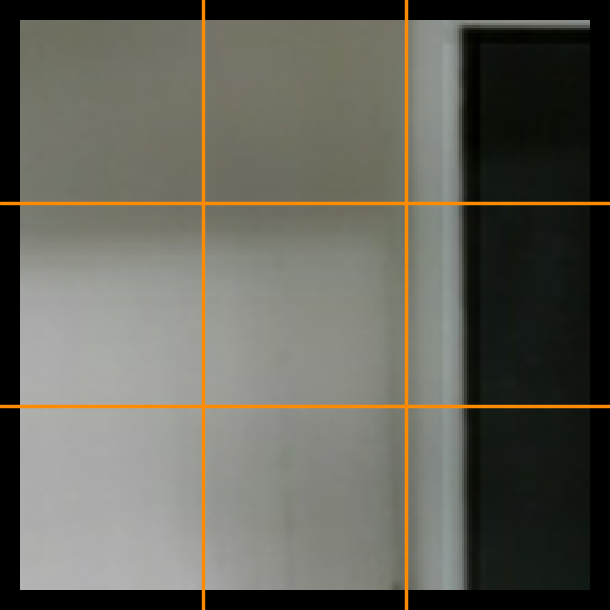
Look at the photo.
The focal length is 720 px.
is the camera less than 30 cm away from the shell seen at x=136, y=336 Yep
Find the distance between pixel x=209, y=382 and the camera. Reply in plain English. It's roughly 14.1 cm from the lens.
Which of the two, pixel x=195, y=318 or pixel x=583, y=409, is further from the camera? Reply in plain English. My answer is pixel x=583, y=409.
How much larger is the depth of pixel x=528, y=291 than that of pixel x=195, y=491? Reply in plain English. Depth difference is 4.0 cm.
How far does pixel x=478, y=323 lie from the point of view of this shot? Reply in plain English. It's 18.5 cm away.
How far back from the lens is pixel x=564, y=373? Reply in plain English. Around 18.6 cm.
